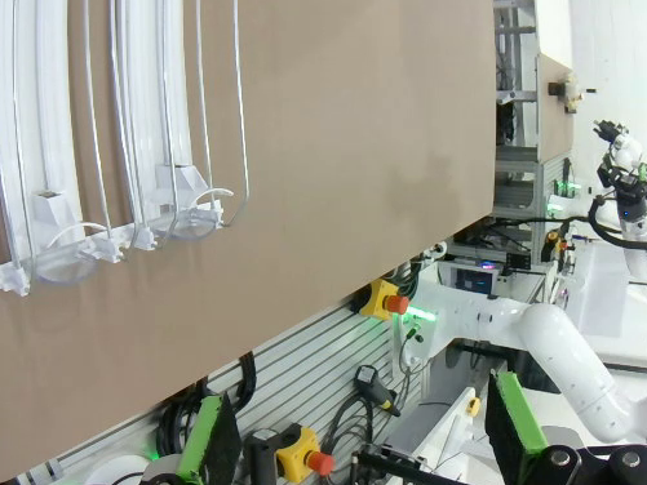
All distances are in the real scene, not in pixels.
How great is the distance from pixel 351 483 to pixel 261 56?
812 mm

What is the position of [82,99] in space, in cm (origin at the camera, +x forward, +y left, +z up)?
(32.7, 19.2, 11.4)

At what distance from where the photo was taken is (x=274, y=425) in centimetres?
78.9

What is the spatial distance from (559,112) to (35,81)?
293.9cm

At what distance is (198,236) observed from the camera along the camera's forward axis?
0.412 meters

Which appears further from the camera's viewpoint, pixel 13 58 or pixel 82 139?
pixel 82 139

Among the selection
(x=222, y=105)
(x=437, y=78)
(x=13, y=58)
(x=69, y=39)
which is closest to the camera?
(x=13, y=58)

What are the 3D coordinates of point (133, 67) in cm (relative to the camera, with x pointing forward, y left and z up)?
(35.5, 16.1, 14.8)

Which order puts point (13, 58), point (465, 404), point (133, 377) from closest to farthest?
point (13, 58)
point (133, 377)
point (465, 404)

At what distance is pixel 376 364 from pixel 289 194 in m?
0.634

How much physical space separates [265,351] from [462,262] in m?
2.571

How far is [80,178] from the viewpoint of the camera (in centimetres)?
33.8

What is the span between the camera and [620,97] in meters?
3.725

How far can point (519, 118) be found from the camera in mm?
3651

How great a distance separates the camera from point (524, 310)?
0.921m

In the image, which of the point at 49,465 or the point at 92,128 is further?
the point at 49,465

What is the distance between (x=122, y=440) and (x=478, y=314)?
2.520 feet

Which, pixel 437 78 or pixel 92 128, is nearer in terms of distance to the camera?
pixel 92 128

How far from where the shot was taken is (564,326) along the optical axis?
85.7 cm

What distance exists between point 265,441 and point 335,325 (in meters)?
0.279

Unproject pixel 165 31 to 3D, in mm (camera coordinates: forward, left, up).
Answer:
(373, 142, 189)

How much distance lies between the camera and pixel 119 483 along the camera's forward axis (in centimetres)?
48.1

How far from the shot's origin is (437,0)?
0.782 meters
